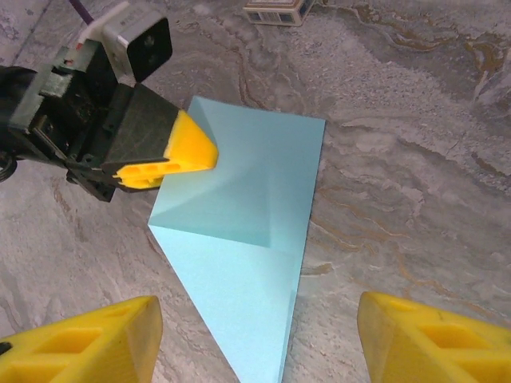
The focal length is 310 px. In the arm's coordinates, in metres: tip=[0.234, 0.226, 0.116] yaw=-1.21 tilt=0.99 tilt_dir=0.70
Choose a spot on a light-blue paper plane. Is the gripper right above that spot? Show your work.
Light-blue paper plane: at (227, 223)
Going straight down, the gripper lands at: (341, 326)
Offset right in the picture ~ -0.058 m
Offset up in the picture ~ 0.062 m
Picture right, in the arm's axes = (cos(yaw), sin(yaw)) = (cos(-1.21), sin(-1.21)) = (0.353, -0.936)
Picture up, in the arm's axes = (-sin(yaw), cos(yaw)) = (0.936, 0.353)
Move = offset right * picture right + offset up * picture up = -0.058 * (0.353, -0.936) + 0.062 * (0.936, 0.353) = (0.038, 0.076) m
New position = tip + move = (0.234, 0.226) + (0.038, 0.076) = (0.272, 0.302) m
Distance to move = sqrt(0.038**2 + 0.076**2) = 0.085 m
Lined up (within 0.02 m)? 0.085 >= 0.02, so no
